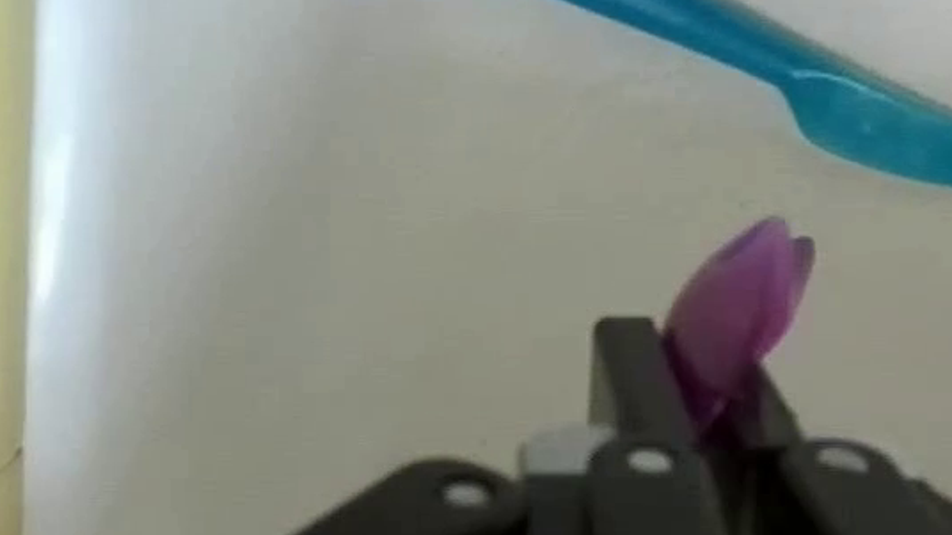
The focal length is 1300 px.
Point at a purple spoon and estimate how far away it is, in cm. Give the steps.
Position in the image: (743, 294)
Endpoints: (689, 281), (772, 348)
Size in pixels = √((772 − 689)² + (348 − 281)²) = 107 px
Physical size ≈ 1.3 cm
Distance = focal length × physical size / size in pixels = 1300 × 1.3 / 107 = 15.8 cm
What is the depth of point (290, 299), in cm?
39.5
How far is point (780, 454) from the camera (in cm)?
13.1
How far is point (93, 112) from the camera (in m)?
0.372
